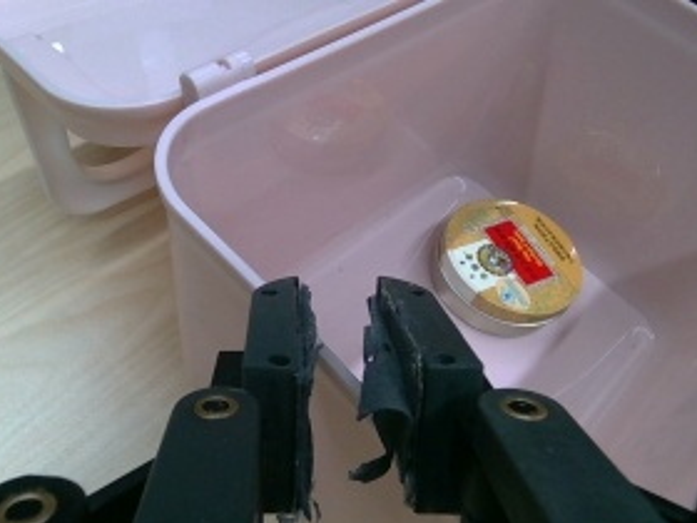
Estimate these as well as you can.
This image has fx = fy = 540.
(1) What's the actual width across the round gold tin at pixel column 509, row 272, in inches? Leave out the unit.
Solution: 2.8
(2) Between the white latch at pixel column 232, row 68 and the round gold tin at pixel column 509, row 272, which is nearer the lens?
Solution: white latch
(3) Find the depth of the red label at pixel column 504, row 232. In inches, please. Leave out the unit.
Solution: 10.5
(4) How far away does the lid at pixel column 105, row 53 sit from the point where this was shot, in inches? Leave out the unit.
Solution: 7.8
